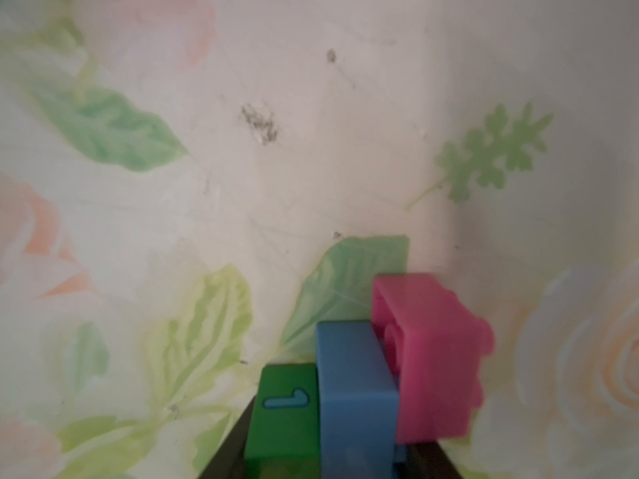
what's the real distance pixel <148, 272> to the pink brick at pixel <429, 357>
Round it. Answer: 9 cm
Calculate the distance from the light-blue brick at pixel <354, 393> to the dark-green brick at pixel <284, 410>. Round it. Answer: 3 cm
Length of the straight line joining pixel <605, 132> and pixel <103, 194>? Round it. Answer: 16 cm
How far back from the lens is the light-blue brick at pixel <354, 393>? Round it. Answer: 6 cm
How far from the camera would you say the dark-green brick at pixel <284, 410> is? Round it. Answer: 8 cm
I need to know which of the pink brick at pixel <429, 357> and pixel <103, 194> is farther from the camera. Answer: pixel <103, 194>
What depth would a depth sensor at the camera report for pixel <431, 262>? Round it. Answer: 9 cm
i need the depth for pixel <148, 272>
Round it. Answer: 9 cm
